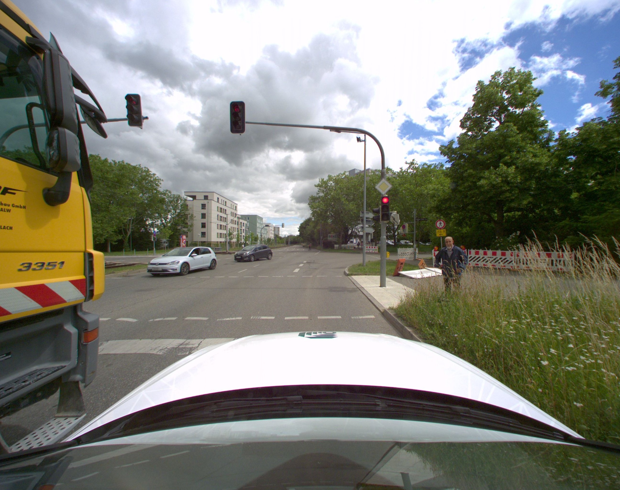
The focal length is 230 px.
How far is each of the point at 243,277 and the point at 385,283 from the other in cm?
642

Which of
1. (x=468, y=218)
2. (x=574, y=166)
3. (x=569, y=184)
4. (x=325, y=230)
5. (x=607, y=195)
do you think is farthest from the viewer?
(x=325, y=230)

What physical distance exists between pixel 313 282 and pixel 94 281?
7.71m

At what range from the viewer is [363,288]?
7764 millimetres

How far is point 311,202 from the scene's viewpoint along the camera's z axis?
147 ft

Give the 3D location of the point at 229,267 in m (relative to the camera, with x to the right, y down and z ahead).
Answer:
(-5.73, 1.58, 15.56)

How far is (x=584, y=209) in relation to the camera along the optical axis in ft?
37.8

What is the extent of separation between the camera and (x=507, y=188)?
40.0 feet

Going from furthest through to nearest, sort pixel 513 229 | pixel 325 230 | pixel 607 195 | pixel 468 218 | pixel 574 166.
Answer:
pixel 325 230
pixel 468 218
pixel 513 229
pixel 574 166
pixel 607 195

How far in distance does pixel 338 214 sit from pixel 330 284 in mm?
37294

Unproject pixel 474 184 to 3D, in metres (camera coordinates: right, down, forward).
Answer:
(10.96, -3.97, 15.91)

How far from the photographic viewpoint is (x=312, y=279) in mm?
9878

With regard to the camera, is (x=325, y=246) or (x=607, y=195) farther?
(x=325, y=246)

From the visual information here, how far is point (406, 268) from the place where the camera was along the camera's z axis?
12370 millimetres

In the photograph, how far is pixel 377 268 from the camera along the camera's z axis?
12.7 metres

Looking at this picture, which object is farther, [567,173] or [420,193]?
[420,193]

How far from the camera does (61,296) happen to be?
1514mm

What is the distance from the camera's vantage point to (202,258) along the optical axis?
13.2 m

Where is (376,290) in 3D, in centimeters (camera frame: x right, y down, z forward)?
(196, 145, 735)

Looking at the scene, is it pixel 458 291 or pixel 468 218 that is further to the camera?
pixel 468 218

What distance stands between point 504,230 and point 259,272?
1610 centimetres

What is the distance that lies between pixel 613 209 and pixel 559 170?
4.97m

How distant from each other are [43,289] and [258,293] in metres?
6.01
